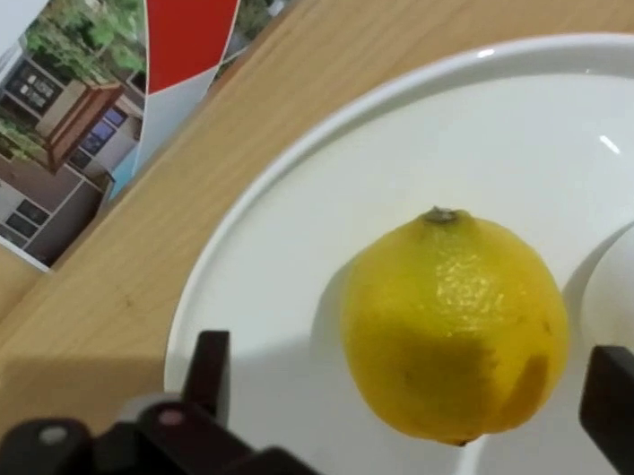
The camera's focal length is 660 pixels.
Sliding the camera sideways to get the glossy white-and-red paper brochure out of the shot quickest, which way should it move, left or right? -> Right.
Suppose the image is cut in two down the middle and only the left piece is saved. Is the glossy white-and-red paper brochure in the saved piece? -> Yes.
